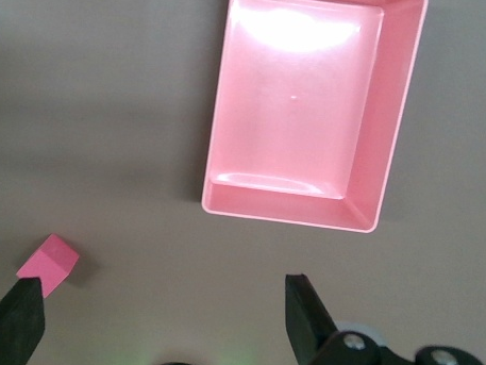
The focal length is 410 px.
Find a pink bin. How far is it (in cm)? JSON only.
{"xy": [320, 50], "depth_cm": 61.2}
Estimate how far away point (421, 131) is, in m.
0.630
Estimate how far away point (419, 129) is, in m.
0.630
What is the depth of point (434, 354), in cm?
9.7
